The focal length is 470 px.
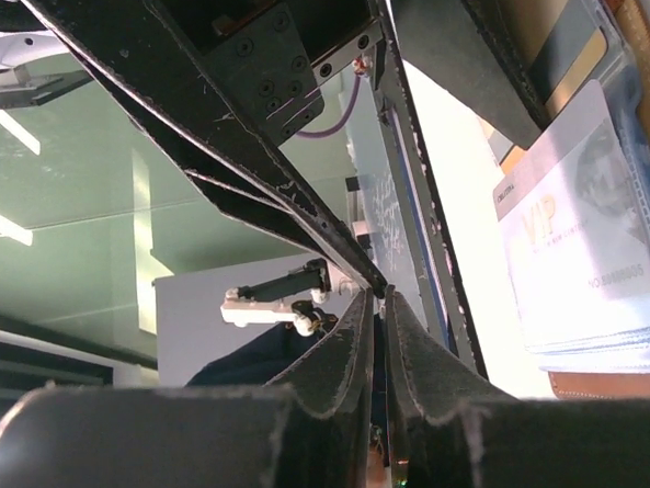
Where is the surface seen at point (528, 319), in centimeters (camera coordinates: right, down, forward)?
(7.6, 2.8, 16.8)

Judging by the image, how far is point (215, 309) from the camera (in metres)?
2.15

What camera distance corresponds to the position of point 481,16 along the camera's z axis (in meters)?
0.14

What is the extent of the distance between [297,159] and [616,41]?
162.5 centimetres

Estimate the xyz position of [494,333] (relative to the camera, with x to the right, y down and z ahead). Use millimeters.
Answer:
(96, 51, 255)

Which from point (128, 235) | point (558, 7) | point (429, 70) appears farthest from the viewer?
point (128, 235)

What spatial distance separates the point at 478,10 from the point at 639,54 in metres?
0.05

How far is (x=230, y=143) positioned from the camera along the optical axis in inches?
5.18

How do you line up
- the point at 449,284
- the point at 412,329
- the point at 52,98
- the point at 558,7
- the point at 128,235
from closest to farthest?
the point at 412,329, the point at 558,7, the point at 449,284, the point at 52,98, the point at 128,235

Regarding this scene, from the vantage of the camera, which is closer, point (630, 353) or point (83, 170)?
point (630, 353)

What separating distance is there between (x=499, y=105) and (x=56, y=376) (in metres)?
3.35

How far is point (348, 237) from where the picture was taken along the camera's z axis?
142 mm

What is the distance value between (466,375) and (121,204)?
6.159ft

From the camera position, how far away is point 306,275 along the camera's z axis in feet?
3.95

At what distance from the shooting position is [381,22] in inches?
7.60

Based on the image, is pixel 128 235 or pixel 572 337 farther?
pixel 128 235

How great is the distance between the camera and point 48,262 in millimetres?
2066

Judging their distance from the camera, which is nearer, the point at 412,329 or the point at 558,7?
the point at 412,329

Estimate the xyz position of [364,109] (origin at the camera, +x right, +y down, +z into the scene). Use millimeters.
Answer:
(54, -180, 630)

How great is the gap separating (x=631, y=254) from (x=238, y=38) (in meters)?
0.13

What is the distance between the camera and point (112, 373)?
3347mm

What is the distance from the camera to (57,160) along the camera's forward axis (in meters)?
1.57

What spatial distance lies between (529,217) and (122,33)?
0.426ft
